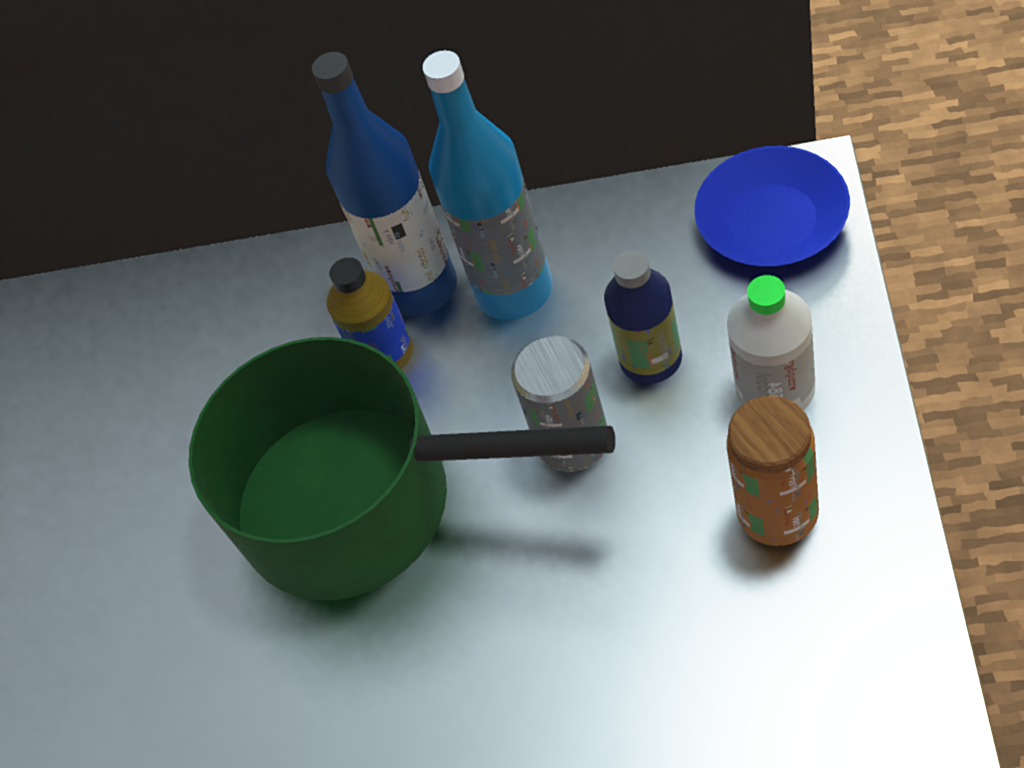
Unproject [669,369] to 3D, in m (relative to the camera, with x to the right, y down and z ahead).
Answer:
(0.141, -0.013, 1.380)

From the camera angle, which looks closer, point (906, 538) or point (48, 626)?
point (906, 538)

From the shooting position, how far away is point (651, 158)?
6.641 ft

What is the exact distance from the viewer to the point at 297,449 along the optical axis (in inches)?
55.91

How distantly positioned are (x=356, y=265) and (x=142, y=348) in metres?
0.289

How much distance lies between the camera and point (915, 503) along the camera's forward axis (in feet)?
4.184

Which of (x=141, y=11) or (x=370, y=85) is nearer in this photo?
(x=141, y=11)

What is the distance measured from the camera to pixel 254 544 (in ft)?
4.121

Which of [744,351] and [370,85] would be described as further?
[370,85]

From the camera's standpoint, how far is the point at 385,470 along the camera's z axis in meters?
1.389

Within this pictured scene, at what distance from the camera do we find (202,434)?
1.326 m

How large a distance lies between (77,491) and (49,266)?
77.9 cm

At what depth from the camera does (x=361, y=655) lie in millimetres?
1298

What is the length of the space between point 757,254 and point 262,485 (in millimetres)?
503

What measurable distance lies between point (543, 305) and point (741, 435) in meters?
0.331

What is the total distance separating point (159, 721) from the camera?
51.22 inches

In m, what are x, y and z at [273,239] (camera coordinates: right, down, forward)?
(-0.243, -0.147, 1.572)
